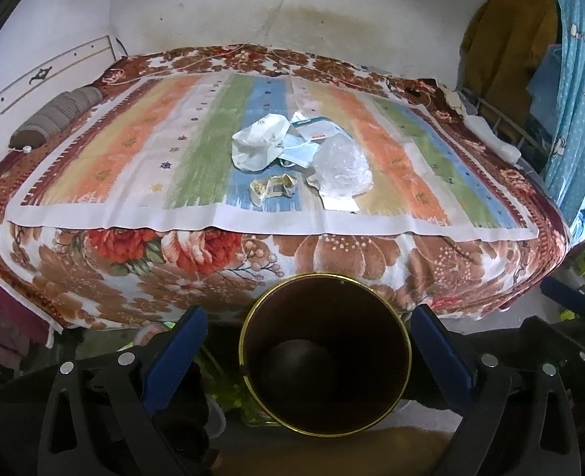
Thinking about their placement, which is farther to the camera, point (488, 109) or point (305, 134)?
point (488, 109)

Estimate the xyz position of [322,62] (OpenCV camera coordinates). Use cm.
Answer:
(14.1, -90.3, 105.3)

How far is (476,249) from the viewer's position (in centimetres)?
41.0

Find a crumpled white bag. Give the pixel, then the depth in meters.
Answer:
(261, 143), 0.413 meters

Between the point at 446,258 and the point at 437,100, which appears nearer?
the point at 446,258

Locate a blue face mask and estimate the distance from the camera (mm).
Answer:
[299,151], 436 mm

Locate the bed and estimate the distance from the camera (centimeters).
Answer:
[346,263], 37.0 centimeters

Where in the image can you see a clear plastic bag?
(342, 165)

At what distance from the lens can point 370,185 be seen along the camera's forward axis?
40.6 centimetres

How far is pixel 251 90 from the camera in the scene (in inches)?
29.11

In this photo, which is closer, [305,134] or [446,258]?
[446,258]

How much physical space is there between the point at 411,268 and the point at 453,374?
1.180 ft

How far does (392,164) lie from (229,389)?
0.720m

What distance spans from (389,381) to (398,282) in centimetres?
17.3

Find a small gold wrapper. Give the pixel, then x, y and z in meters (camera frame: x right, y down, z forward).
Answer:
(273,188), at (-0.031, -0.079, 0.392)

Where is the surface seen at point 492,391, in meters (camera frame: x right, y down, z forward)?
(0.058, 0.046, 0.045)

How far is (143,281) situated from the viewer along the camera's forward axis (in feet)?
1.171

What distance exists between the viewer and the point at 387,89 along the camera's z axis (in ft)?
3.407

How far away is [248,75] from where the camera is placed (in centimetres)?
86.9

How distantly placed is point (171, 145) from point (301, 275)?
0.384 m

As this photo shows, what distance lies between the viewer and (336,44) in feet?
3.388

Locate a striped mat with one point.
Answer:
[114, 149]

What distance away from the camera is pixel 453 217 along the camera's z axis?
0.453 metres
